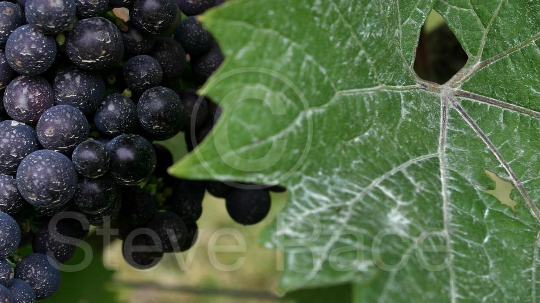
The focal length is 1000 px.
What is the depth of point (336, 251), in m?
0.229
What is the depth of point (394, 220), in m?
0.235
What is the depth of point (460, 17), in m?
0.256
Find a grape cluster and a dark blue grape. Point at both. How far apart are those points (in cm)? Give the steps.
Grape cluster: at (45, 136), depth ≈ 23.3 cm
Dark blue grape: at (46, 180), depth ≈ 22.8 cm
Gap in the image plane ≈ 1.0 cm
Depth gap = 23.3 - 22.8 = 0.5 cm
Distance = √(gap in the image plane² + depth gap²) = √(1.0² + 0.5²) = 1.1 cm
